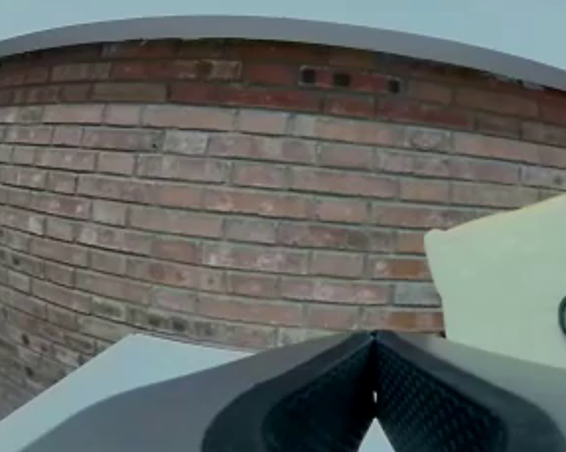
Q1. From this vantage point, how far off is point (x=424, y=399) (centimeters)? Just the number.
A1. 7.4

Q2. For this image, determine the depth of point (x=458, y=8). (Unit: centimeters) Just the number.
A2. 40.9

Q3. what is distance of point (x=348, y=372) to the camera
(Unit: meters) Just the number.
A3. 0.093

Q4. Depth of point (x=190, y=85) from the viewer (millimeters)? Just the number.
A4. 661

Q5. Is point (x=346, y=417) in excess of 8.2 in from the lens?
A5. No

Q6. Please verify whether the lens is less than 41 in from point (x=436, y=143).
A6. Yes

